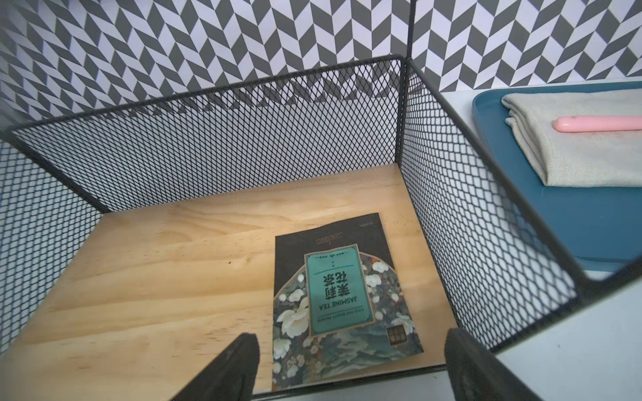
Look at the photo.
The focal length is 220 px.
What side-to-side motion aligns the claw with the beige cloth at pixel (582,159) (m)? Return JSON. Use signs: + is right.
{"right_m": 0.217}
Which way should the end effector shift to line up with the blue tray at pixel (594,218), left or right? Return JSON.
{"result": "right"}
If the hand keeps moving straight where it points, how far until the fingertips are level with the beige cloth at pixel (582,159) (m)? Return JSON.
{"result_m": 0.132}
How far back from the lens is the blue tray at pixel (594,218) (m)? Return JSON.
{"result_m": 0.171}
